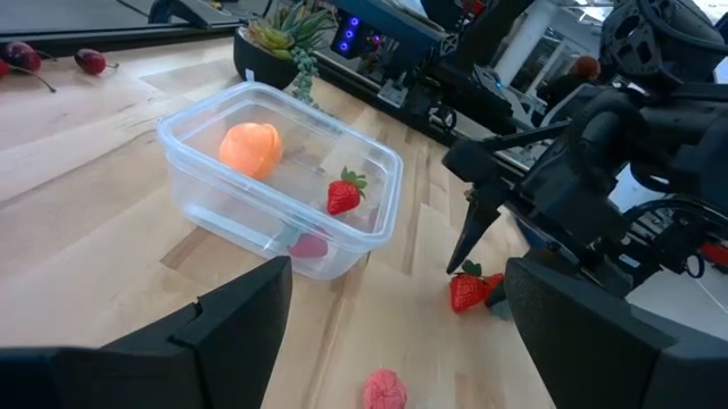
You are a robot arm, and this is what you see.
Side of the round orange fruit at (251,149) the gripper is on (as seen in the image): right
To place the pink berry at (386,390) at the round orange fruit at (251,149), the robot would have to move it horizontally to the left in the image.
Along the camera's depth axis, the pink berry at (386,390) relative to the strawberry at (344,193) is closer.
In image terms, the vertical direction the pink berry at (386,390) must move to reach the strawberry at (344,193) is up.
